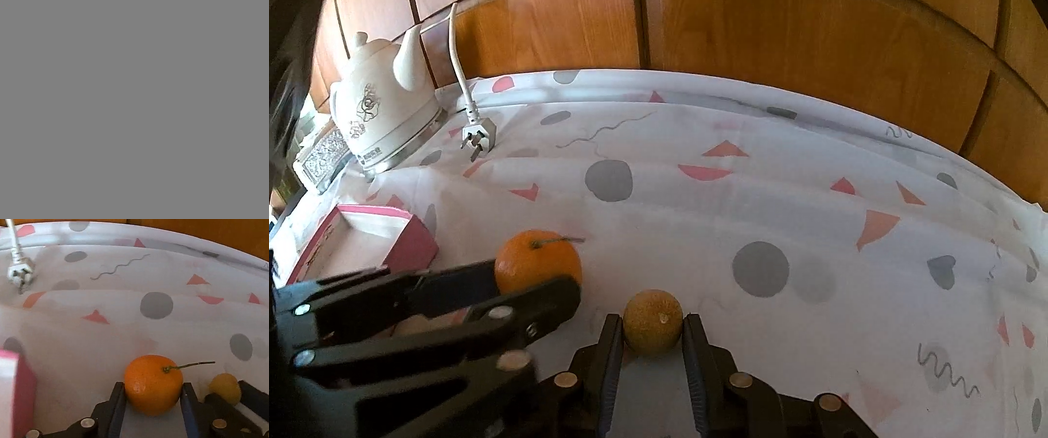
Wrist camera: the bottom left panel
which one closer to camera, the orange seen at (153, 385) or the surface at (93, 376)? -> the orange seen at (153, 385)
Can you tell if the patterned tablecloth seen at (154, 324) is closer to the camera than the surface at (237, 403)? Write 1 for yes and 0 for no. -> 0
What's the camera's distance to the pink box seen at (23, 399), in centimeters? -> 9.5 cm
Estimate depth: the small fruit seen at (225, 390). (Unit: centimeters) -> 11.8 cm
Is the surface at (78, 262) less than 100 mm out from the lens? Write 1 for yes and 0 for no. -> 0
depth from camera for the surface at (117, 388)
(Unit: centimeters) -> 10.7 cm
